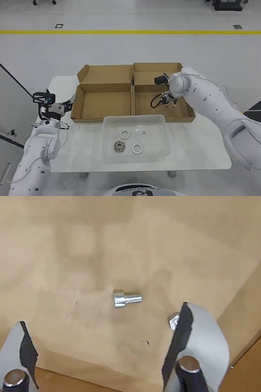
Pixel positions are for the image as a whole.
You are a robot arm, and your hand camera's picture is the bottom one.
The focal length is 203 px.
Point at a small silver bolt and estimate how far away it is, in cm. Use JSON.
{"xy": [127, 300], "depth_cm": 15.1}
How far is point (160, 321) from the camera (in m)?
0.166
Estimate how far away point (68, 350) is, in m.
0.187
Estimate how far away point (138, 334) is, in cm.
17.4
